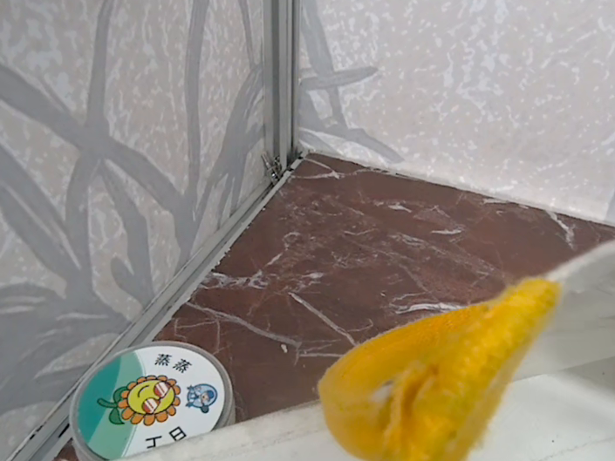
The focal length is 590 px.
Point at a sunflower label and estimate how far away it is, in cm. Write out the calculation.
Pixel: (155, 396)
Edges: (75, 421), (221, 374)
Apparent size = √((221 - 75)² + (421 - 374)²) = 153 px
Real size ≈ 7.6 cm
Depth = focal length · real size / apparent size = 590 · 7.6 / 153 = 29.3 cm
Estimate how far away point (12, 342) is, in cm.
41.0
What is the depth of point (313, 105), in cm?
68.8
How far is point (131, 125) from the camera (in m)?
0.470
